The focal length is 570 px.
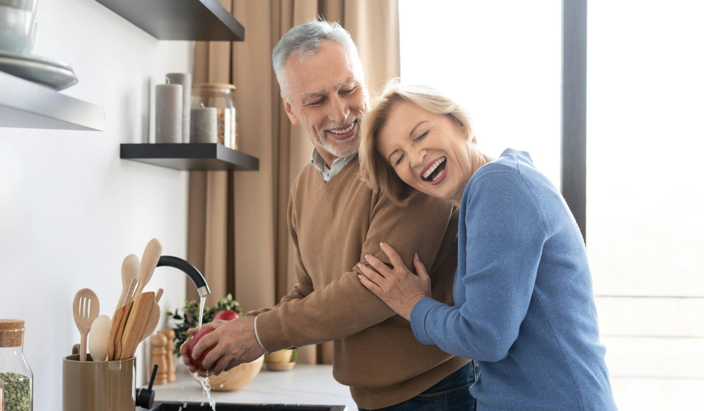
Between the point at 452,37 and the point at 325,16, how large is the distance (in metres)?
0.54

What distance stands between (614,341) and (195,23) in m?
2.18

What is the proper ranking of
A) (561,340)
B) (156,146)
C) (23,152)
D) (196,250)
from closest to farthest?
(561,340) → (23,152) → (156,146) → (196,250)

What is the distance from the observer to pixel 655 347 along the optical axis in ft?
8.28

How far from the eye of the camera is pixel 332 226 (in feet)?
4.63

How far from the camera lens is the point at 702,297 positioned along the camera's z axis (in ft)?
8.05

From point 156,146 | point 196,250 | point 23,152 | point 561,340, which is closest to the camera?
point 561,340

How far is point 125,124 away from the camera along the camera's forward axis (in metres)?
1.67

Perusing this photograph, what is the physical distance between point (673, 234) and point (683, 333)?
458 mm

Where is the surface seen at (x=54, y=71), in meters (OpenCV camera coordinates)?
(-0.38, -0.17, 0.72)

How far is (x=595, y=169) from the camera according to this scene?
2.43 metres

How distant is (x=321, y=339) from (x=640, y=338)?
6.22 feet

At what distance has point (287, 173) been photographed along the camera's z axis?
2.33 metres

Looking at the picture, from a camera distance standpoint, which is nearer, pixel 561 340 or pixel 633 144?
pixel 561 340

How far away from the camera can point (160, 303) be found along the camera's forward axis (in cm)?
189

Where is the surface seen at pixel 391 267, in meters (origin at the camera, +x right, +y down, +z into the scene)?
(0.09, 0.14, 1.24)

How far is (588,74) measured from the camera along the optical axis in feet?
7.89

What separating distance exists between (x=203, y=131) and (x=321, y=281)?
763 mm

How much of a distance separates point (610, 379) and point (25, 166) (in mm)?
2465

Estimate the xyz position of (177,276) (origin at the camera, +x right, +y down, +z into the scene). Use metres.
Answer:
(-0.65, 0.26, 2.10)

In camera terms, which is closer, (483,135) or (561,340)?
(561,340)

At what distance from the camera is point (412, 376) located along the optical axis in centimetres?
127

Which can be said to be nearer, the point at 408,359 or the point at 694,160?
the point at 408,359
